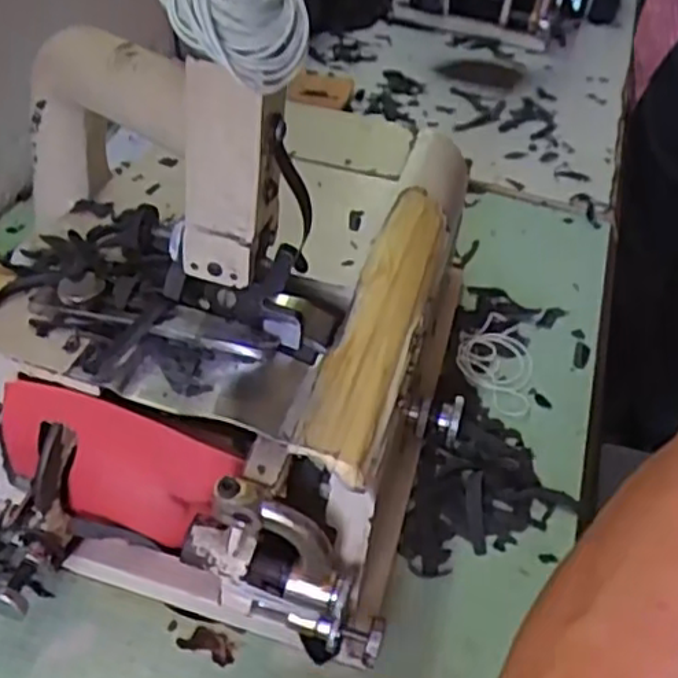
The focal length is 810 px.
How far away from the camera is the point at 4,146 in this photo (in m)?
0.75

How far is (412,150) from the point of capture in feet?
2.16

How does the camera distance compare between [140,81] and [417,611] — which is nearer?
[140,81]

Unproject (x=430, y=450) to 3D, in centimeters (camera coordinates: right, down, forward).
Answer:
(6.5, 8.0, 58.7)

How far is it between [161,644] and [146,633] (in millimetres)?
11

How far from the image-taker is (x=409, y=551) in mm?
521

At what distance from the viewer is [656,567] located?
28.9 centimetres

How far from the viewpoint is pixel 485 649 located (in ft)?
1.55

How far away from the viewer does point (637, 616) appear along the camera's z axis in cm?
28.3

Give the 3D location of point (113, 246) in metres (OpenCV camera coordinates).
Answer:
(-0.137, -0.056, 0.485)

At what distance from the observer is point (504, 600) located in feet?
1.65

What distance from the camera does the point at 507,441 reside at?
0.60m

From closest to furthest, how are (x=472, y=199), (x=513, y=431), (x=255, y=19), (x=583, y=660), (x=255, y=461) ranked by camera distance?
(x=583, y=660) → (x=255, y=19) → (x=255, y=461) → (x=513, y=431) → (x=472, y=199)

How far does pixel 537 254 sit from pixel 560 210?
0.09 m

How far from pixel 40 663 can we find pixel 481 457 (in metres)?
0.31

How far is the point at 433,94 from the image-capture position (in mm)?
1254

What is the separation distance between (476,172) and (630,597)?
76.1 cm

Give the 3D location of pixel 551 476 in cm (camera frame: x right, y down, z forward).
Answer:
(14.7, 9.6, 57.3)

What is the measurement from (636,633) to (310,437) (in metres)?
0.17

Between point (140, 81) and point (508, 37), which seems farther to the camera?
point (508, 37)

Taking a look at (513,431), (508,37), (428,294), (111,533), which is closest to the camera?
(111,533)

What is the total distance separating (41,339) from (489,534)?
1.006 ft

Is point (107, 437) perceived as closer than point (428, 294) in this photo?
Yes
